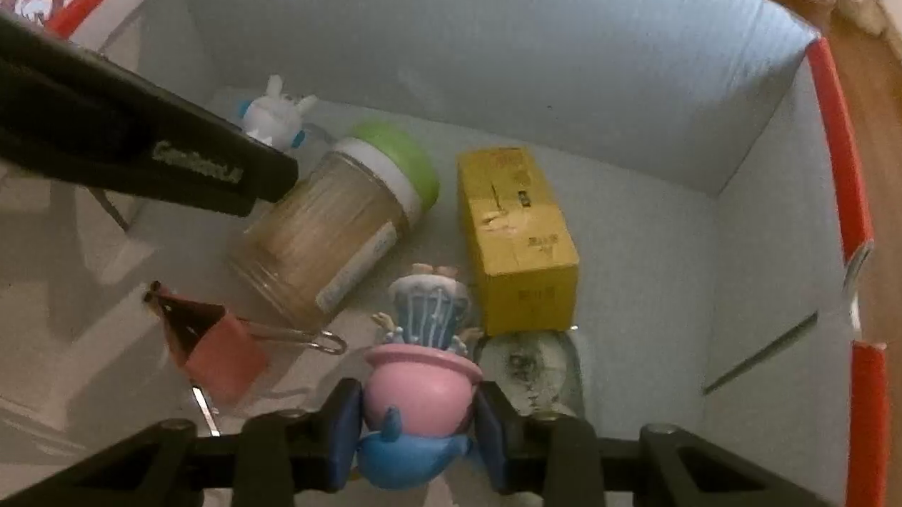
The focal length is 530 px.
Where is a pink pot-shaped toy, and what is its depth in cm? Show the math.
Position in the image: (430, 384)
Endpoints: (414, 435), (426, 348)
Size in pixels = √((426 − 414)² + (435 − 348)²) = 88 px
Actual size ≈ 2.2 cm
Distance from the camera = focal length × actual size ÷ size in pixels = 530 × 2.2 ÷ 88 = 13.2 cm
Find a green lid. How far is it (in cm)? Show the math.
Position in the image: (394, 142)
Endpoints: (365, 121), (438, 194)
Size in pixels = √((438 − 365)² + (194 − 121)²) = 103 px
Actual size ≈ 4.0 cm
Distance from the camera = focal length × actual size ÷ size in pixels = 530 × 4.0 ÷ 103 = 20.6 cm
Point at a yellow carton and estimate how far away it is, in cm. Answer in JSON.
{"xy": [525, 261], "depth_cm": 16.6}
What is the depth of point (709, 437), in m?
0.171
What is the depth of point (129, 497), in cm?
6.0
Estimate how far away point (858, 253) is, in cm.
10.4
